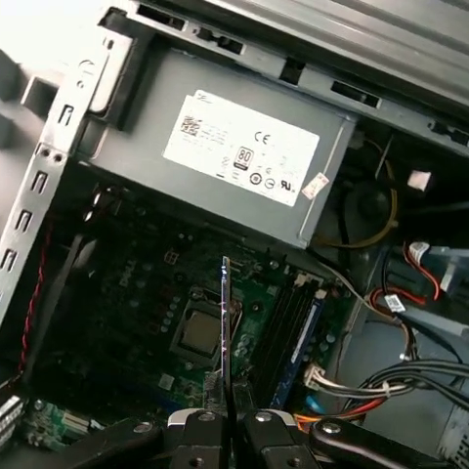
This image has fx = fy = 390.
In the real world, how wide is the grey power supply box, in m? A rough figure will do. 0.08
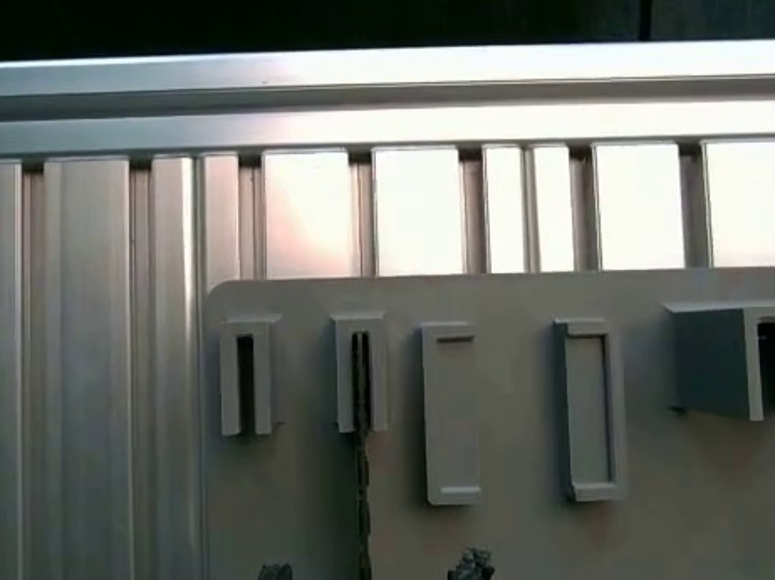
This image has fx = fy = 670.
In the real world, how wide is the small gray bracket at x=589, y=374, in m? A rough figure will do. 0.02
